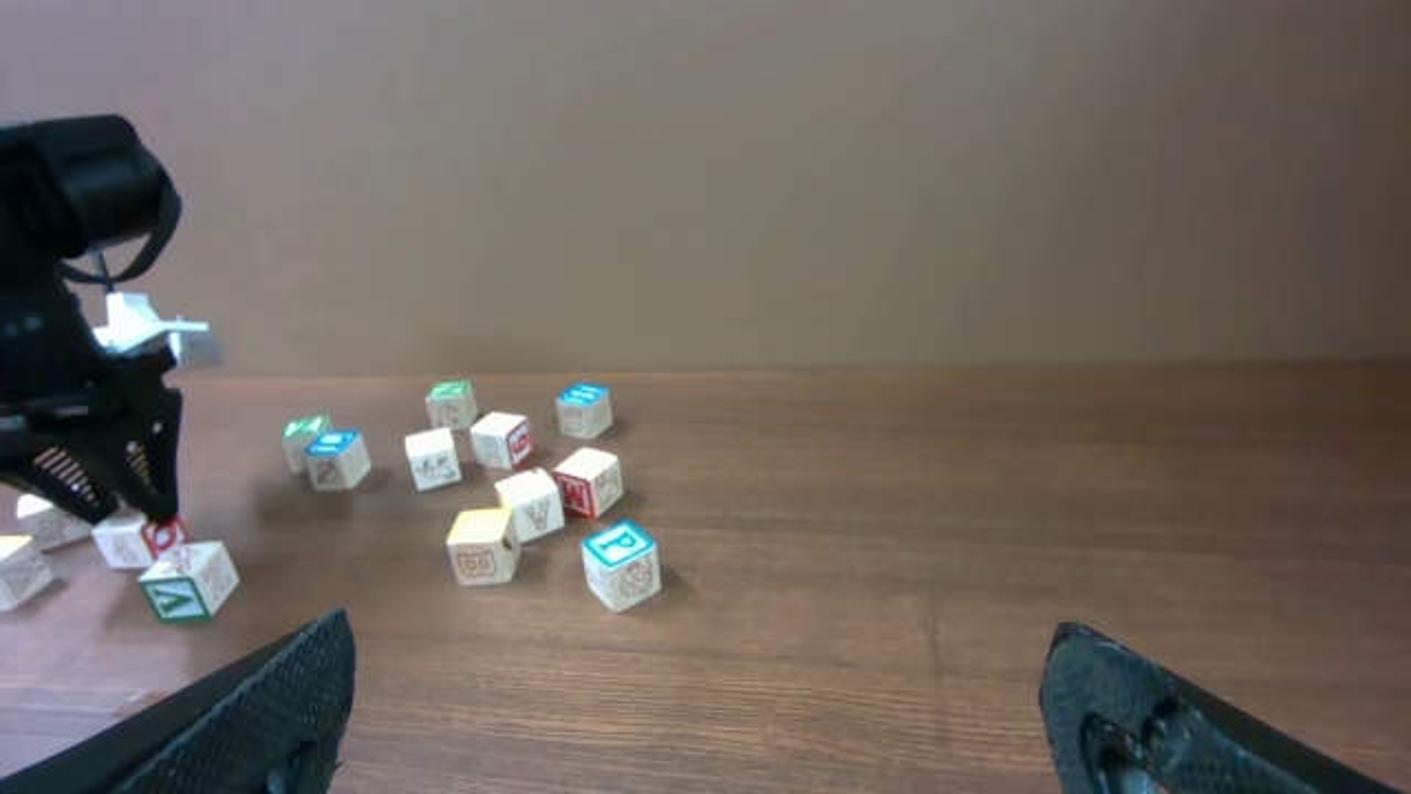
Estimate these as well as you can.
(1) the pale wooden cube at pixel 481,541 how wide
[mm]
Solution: It's about 37 millimeters across.
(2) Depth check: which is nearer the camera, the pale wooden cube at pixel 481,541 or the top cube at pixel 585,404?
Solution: Pretty sure it's the pale wooden cube.
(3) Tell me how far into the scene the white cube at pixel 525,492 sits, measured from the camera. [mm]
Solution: That's 424 millimeters.
